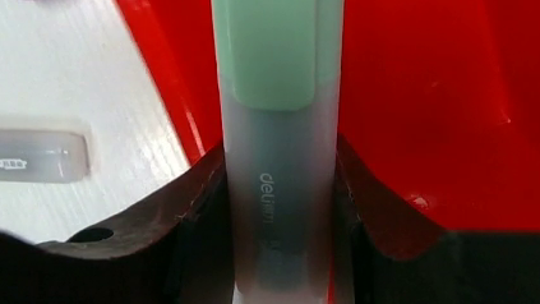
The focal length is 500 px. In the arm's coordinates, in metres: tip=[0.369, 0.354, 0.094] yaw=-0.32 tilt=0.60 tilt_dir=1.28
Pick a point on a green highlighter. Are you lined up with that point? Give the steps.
Green highlighter: at (275, 69)
Where the gripper would land if lowered straight down: (285, 142)
Offset right in the picture ≈ 0.002 m
Offset up in the picture ≈ 0.035 m
Picture right, in the arm's axes = (cos(yaw), sin(yaw)) = (cos(-0.32), sin(-0.32)) = (0.949, -0.315)
Picture up, in the arm's axes = (-sin(yaw), cos(yaw)) = (0.315, 0.949)
Move = offset right × picture right + offset up × picture up = 0.002 × (0.949, -0.315) + 0.035 × (0.315, 0.949) = (0.013, 0.033) m
Target = tip + move = (0.369, 0.354) + (0.013, 0.033) = (0.382, 0.387) m
Length of the move = √(0.013² + 0.033²) = 0.035 m
Lined up (within 0.02 m)? 0.035 ≥ 0.02, so no
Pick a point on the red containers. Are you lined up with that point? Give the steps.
Red containers: at (485, 18)
Where the gripper would land if lowered straight down: (285, 142)
Offset right in the picture ≈ 0.075 m
Offset up in the picture ≈ 0.028 m
Picture right, in the arm's axes = (cos(yaw), sin(yaw)) = (cos(-0.32), sin(-0.32)) = (0.949, -0.315)
Picture up, in the arm's axes = (-sin(yaw), cos(yaw)) = (0.315, 0.949)
Move = offset right × picture right + offset up × picture up = 0.075 × (0.949, -0.315) + 0.028 × (0.315, 0.949) = (0.080, 0.003) m
Target = tip + move = (0.369, 0.354) + (0.080, 0.003) = (0.449, 0.357) m
Length of the move = √(0.080² + 0.003²) = 0.080 m
Lined up (within 0.02 m)? 0.080 ≥ 0.02, so no
